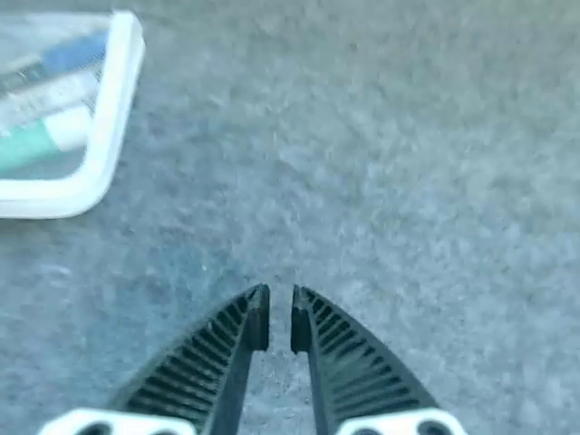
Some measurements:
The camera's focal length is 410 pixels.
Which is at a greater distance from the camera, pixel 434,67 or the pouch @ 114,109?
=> Pixel 434,67.
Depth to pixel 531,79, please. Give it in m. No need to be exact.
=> 0.24m.
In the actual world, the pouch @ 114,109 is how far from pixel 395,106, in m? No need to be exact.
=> 0.15m.
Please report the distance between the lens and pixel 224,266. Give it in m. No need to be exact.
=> 0.20m.
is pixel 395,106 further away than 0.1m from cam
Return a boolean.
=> True
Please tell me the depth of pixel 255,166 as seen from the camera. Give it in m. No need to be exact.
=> 0.22m.
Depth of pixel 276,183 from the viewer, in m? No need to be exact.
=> 0.22m.
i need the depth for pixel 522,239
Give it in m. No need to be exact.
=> 0.20m.
